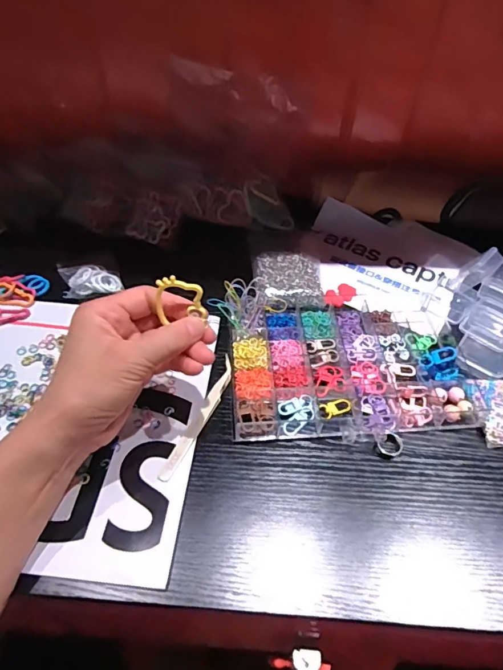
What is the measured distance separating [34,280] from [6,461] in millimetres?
261

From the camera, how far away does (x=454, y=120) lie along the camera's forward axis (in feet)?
1.65

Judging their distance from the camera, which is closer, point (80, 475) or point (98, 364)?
point (98, 364)

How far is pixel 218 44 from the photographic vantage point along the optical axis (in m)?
0.47

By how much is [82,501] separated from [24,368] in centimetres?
14.6

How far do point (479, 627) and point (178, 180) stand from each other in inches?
19.26

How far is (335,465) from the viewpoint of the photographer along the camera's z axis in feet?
1.16

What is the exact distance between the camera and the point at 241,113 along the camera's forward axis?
512 millimetres

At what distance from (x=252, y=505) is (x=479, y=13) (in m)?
0.51

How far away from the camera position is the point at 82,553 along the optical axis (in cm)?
30.6

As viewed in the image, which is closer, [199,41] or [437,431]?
[437,431]

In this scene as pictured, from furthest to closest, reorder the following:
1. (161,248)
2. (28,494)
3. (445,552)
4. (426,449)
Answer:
1. (161,248)
2. (426,449)
3. (445,552)
4. (28,494)

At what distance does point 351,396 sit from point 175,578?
198 millimetres

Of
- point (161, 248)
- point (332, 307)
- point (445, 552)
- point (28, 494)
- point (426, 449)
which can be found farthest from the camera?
point (161, 248)

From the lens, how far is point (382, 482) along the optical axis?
345 mm

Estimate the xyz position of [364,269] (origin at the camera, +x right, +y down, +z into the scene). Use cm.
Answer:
(12.8, -7.4, 49.9)

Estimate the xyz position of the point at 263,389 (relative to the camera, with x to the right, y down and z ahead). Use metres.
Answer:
(0.010, 0.048, 0.384)

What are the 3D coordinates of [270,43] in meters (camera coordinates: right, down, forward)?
(0.021, -0.314, 0.476)

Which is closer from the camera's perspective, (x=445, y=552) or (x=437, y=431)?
(x=445, y=552)

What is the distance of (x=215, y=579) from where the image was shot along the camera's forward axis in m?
0.30

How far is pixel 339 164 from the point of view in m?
0.54

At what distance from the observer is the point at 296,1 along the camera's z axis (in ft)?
1.49

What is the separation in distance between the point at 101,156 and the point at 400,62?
347mm
